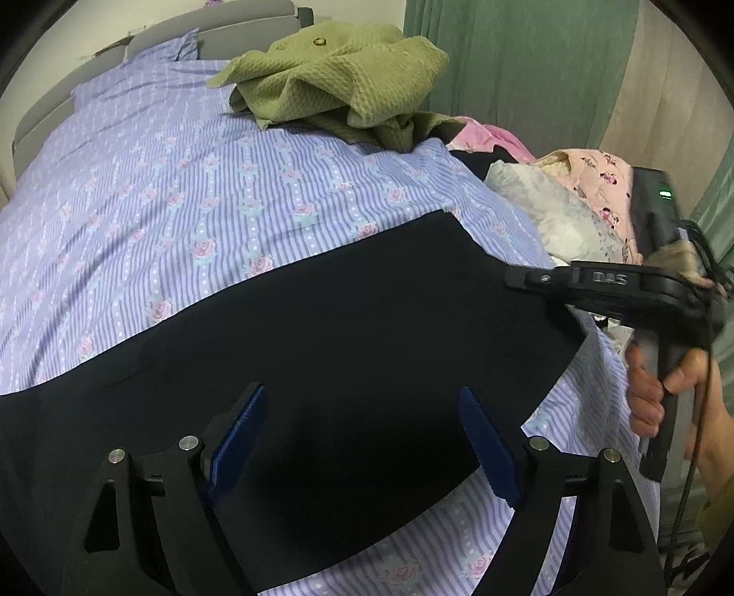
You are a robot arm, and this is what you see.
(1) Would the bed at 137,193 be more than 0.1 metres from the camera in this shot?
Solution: yes
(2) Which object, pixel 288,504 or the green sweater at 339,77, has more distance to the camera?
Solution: The farther one is the green sweater at 339,77.
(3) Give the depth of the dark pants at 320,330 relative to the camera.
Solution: It's about 0.201 metres away.
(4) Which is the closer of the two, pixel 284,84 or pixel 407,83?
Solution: Pixel 407,83, by the look of it.
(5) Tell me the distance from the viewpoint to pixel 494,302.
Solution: Pixel 494,302 sits about 0.231 metres away.
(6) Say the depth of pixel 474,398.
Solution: Depth: 0.097 metres.
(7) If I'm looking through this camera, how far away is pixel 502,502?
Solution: It's roughly 0.151 metres from the lens.
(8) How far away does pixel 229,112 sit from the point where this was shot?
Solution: It's 0.441 metres away.
